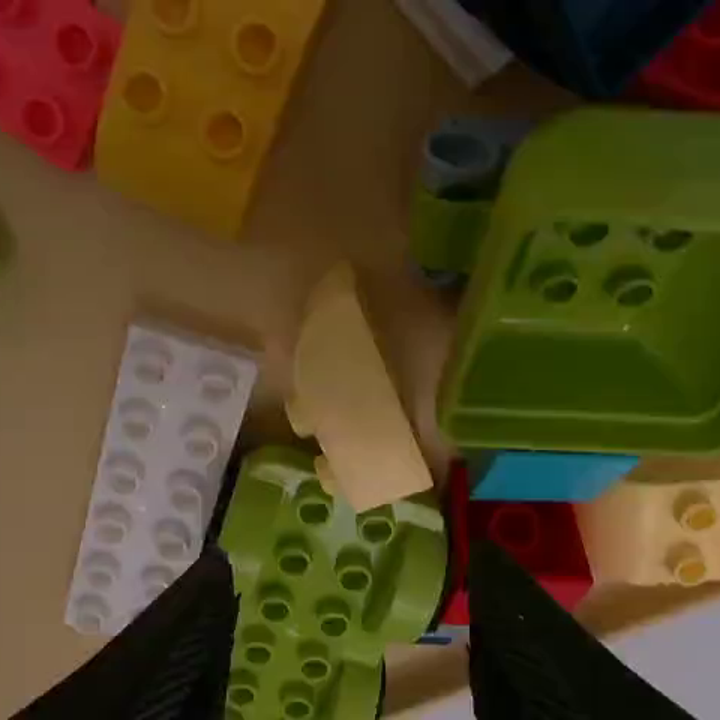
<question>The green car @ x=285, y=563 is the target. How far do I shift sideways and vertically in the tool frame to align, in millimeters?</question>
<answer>17 mm to the left, 37 mm down.</answer>
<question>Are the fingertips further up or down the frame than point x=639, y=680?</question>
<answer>Up.</answer>
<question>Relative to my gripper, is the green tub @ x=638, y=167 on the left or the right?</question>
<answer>Right.</answer>
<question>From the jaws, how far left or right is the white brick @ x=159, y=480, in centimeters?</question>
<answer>5.0 cm to the left.</answer>
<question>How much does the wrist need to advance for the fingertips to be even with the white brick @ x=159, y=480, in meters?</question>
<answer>0.054 m.</answer>
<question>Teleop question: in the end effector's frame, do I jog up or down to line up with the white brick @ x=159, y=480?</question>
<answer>Down.</answer>
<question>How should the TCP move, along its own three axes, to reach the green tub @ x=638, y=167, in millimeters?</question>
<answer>41 mm to the right, 62 mm up, 17 mm forward.</answer>
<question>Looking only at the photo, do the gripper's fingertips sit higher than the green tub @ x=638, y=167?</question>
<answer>No.</answer>
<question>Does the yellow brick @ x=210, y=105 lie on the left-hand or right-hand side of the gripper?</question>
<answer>Left.</answer>
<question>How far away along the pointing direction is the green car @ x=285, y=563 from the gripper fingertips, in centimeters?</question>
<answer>4.0 cm.</answer>
